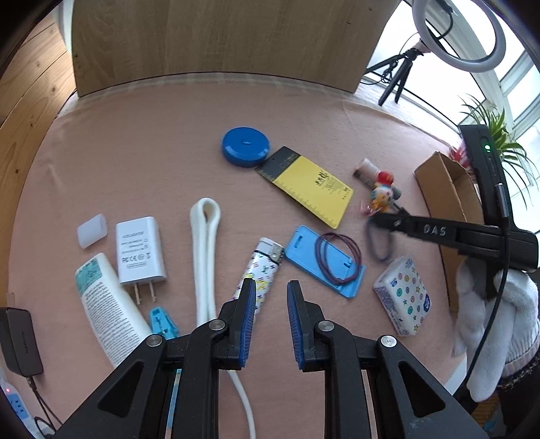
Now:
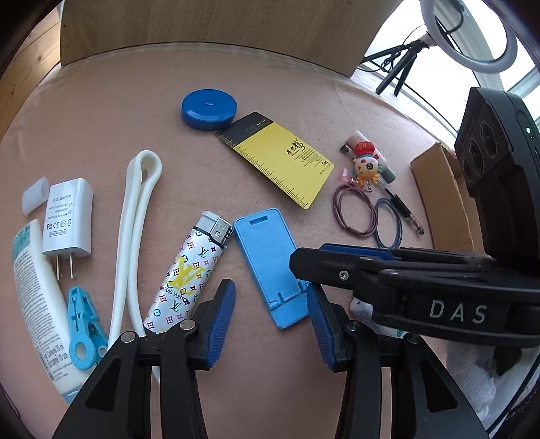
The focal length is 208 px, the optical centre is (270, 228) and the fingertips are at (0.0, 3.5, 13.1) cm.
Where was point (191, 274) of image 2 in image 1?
[257, 286]
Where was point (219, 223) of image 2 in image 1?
[275, 246]
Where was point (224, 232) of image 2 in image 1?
[279, 253]
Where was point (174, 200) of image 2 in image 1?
[232, 231]
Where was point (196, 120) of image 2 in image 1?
[238, 159]
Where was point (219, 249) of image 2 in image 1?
[276, 266]
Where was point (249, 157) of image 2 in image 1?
[287, 189]
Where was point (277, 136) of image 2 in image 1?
[306, 168]
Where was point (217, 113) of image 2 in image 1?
[255, 151]
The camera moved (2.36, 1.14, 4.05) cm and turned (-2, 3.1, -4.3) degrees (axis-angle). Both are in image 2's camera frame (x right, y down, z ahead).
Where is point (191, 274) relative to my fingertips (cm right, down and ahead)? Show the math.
Same point in image 1: (257, 286)
Lens distortion: too large to triangulate
Depth by eye: about 10.8 cm
Right of the camera: about -4.4 cm
Down from the camera: about 2.6 cm
Offset = (right, down, depth) - fingertips = (-4.4, 2.6, 10.8) - (0.0, 3.5, 13.1) = (-4.4, -0.9, -2.3) cm
Would closing now pinch that exact spot? maybe
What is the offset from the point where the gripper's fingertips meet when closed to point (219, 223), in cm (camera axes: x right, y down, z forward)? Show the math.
Same point in image 1: (275, 246)
Lens distortion: small
Corrected for the turn = (275, 246) rotated by (2, -3.1, 4.3) degrees = (263, 239)
Parallax in x = 263 - 219 = 44 px
Pixels from centre = 263 - 270 = -7 px
Depth = (focal length * move right - pixels from centre * move ahead) / parallax = (208 * 2.36 - (-7) * 4.05) / 44 = (490.88 - (-28.35)) / 44 = 519.23 / 44 = 11.8 cm
Right of the camera = (x - centre x) * depth / focal length = (219 - 270) * 11.8 / 208 = -2.9 cm
Down from the camera = (y - centre y) * depth / focal length = (223 - 228) * 11.8 / 208 = -0.3 cm
Offset = (right, down, depth) - fingertips = (-2.9, -0.3, 11.8) - (0.0, 3.5, 13.1) = (-2.9, -3.8, -1.3) cm
Would closing now pinch that exact spot? no
